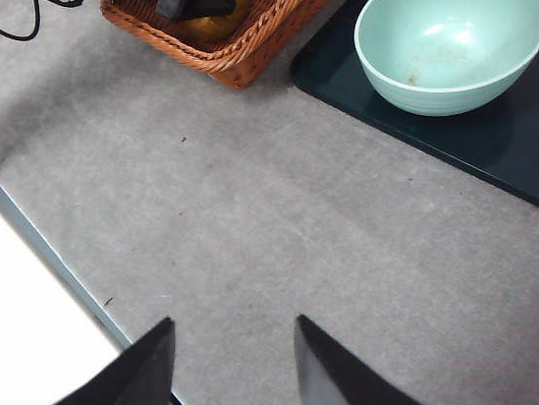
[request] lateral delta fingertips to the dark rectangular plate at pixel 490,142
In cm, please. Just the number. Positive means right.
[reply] 18.1
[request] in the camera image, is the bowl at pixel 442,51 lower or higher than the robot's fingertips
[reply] higher
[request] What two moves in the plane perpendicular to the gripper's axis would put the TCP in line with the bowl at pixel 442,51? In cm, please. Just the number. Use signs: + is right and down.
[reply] (16.6, -7.2)
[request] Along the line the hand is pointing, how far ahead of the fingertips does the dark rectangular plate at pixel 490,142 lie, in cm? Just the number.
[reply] 20.8
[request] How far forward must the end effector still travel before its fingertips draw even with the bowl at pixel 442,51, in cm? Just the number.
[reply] 27.3
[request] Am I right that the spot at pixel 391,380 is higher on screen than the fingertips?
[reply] no
